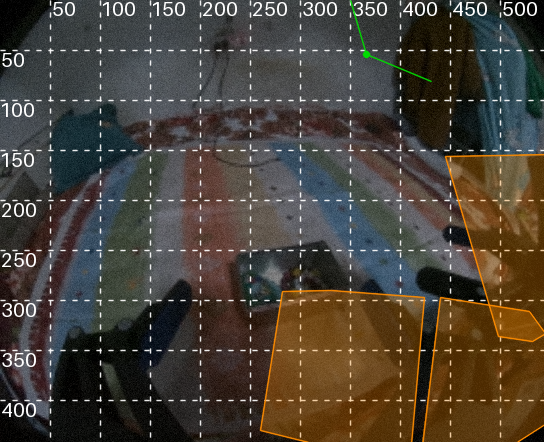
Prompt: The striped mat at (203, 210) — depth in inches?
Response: 17.5 inches

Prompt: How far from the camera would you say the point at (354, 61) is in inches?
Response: 35.9 inches

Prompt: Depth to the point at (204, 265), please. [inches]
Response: 13.1 inches

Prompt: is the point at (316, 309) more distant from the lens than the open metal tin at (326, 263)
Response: No

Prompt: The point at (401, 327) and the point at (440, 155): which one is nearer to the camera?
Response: The point at (401, 327)

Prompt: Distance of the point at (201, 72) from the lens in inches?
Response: 31.2 inches

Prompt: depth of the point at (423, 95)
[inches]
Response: 32.3 inches

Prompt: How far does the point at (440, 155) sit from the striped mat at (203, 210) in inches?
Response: 46.4 inches

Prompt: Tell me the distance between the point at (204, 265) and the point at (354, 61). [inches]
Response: 52.8 inches

